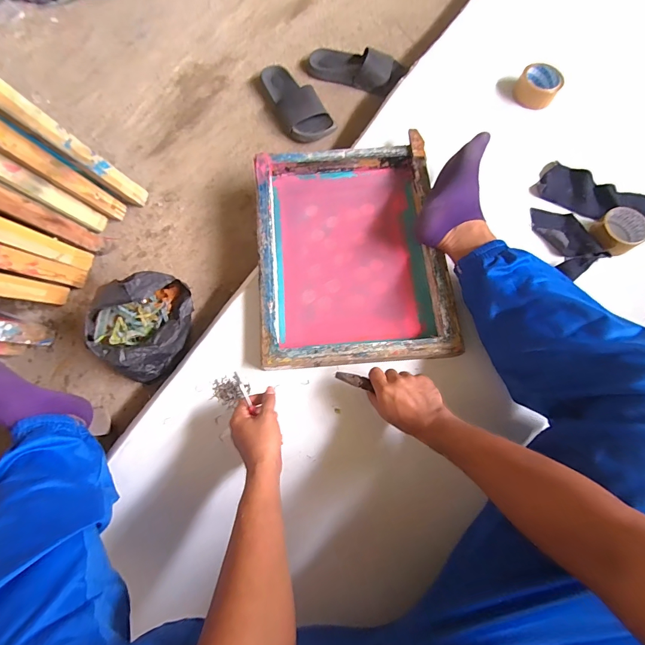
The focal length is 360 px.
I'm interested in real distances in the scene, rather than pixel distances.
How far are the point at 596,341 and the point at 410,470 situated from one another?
0.342 meters

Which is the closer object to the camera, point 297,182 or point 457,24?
point 297,182

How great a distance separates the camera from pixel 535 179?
2.499ft

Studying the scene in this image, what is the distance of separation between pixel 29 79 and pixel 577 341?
1368 mm

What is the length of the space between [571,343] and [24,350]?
0.952 metres

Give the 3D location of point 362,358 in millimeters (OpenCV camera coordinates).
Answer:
(70, 62, 618)

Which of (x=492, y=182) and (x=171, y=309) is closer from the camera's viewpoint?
(x=171, y=309)

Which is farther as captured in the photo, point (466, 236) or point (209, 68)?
point (209, 68)

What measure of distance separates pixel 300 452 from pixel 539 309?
435 millimetres

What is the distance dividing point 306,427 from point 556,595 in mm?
381

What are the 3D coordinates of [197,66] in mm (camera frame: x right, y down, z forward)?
(-337, -688, 958)

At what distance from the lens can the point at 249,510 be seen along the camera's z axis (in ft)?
1.398

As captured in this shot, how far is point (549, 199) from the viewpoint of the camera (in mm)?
734

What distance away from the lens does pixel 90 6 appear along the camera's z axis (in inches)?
40.45

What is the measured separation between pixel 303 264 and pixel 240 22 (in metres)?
0.816

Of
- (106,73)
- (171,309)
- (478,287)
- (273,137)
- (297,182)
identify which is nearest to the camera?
(478,287)

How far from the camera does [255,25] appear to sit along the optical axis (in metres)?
1.004

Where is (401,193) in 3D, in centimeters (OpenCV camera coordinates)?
(16.3, -26.7, 73.7)

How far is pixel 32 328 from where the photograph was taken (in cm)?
67.1

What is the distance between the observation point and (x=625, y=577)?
29.2cm

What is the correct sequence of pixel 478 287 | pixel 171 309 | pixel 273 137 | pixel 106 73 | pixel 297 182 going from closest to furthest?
pixel 478 287 → pixel 171 309 → pixel 297 182 → pixel 273 137 → pixel 106 73

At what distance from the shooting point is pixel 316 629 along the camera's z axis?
1.455ft

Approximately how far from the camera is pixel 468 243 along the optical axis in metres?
0.636
